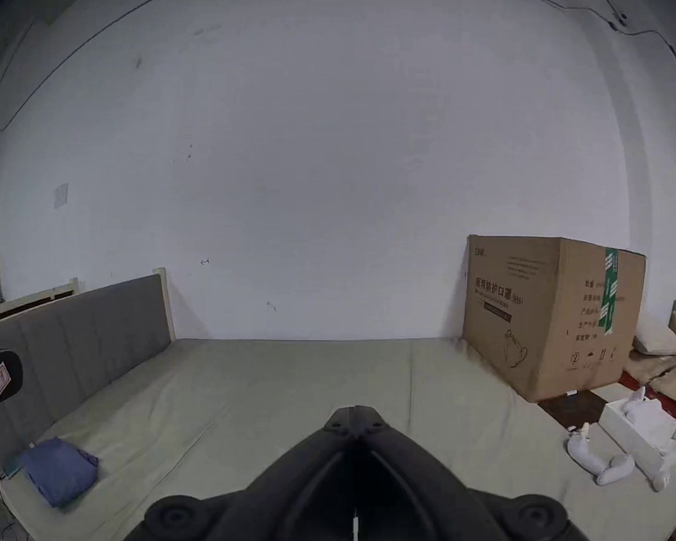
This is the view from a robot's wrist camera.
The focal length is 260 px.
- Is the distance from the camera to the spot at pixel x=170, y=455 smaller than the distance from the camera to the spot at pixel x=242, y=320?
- yes
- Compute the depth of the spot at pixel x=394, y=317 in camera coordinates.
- 117.4 centimetres
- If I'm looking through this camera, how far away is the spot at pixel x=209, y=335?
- 121.6 centimetres
